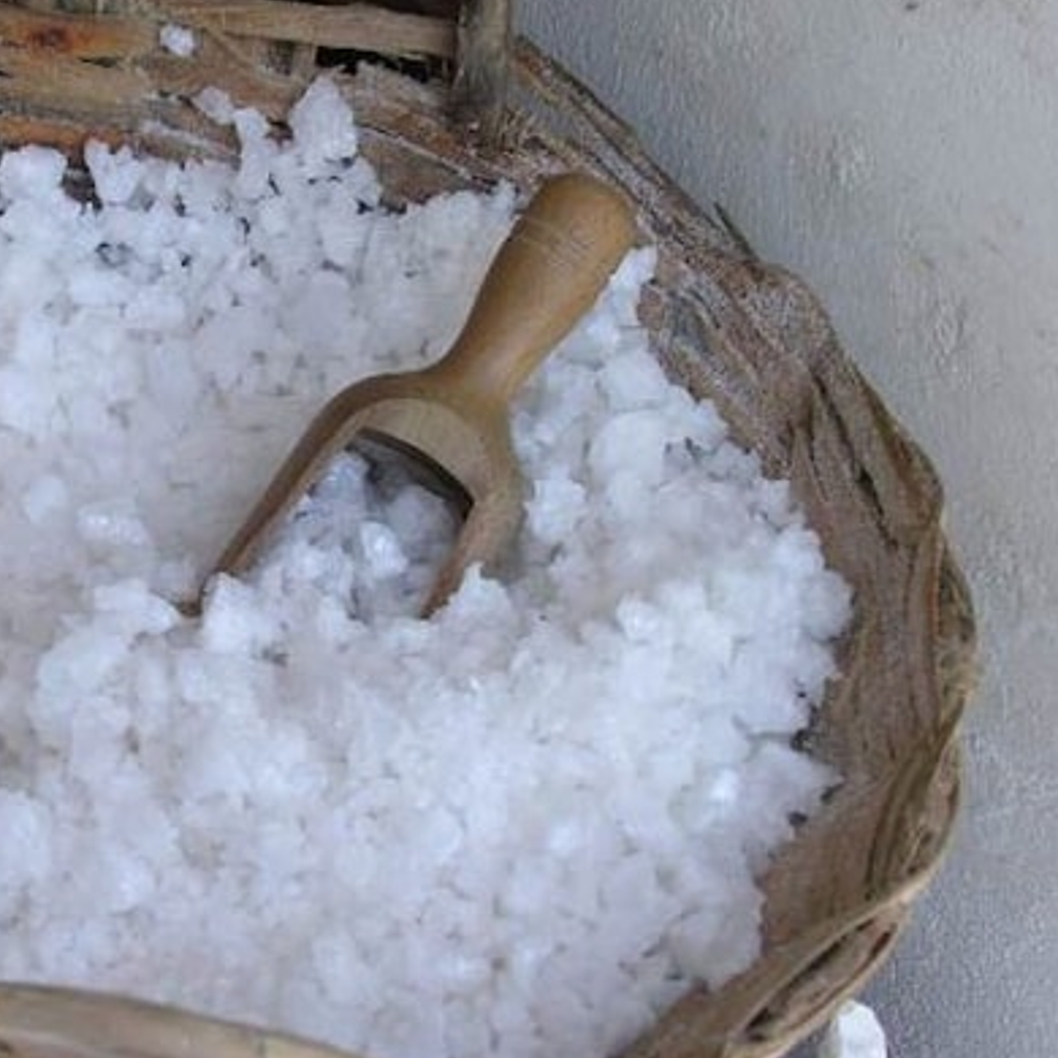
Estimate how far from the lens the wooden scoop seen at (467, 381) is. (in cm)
Somewhere near 118.8 centimetres.
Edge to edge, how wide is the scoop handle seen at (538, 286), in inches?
Just about 1.3 inches.
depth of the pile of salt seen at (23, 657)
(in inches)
Around 46.4 inches.
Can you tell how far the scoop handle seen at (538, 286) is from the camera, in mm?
Approximately 1180 millimetres.
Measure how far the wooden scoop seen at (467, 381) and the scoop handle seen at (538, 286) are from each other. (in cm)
I'd say 3.7 centimetres.
